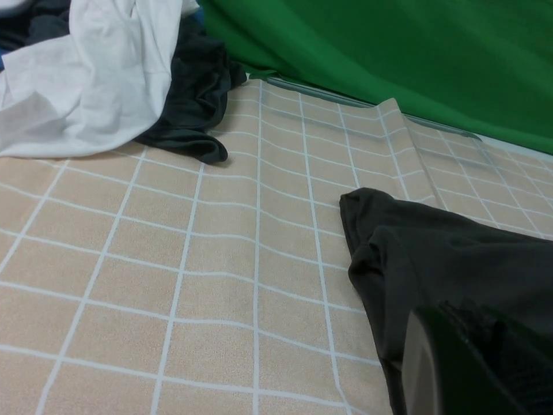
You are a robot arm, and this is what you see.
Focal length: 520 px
* **Distance (the shirt at x=487, y=271, the spot at pixel x=48, y=49):** 36.6 cm.
* **depth at the spot at pixel x=260, y=202:** 40.7 cm.
* **camera range to the shirt at x=487, y=271:** 36.1 cm.
* **the spot at pixel x=549, y=314 camera depth:** 35.4 cm.
* **the spot at pixel x=133, y=76 depth (from camera):** 42.3 cm.
